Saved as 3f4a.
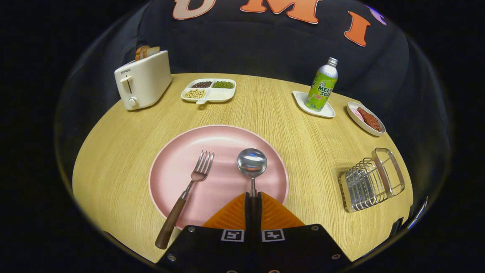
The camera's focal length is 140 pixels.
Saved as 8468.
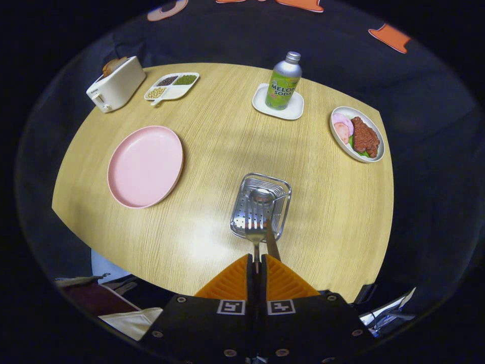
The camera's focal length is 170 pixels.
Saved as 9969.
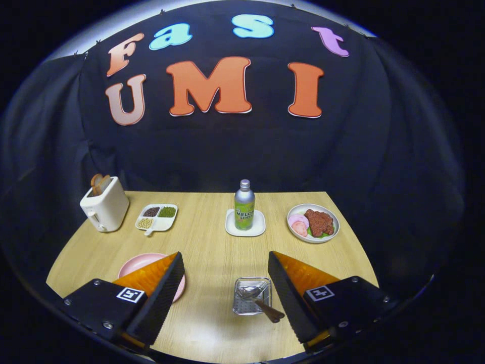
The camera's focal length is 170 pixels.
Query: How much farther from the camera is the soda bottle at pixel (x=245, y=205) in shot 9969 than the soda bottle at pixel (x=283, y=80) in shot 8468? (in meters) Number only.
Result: 0.193
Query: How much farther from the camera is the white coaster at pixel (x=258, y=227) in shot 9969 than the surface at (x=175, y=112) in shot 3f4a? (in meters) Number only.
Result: 0.238
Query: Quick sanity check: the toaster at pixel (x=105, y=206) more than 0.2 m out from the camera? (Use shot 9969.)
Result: Yep.
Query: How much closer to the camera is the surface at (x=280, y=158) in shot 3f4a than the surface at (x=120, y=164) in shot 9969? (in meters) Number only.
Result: 0.585
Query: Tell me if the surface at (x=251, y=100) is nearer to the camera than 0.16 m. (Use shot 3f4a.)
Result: Nope.
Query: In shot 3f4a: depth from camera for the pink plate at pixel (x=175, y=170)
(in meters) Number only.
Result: 0.190
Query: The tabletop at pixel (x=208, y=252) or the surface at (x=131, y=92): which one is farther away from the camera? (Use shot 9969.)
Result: surface at (x=131, y=92)
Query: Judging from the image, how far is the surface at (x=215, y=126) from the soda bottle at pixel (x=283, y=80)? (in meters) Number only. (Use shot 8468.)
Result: 0.198
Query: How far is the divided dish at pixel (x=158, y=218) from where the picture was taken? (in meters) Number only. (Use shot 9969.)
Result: 0.551
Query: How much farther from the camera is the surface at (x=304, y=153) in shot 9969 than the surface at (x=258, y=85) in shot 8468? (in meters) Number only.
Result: 0.330
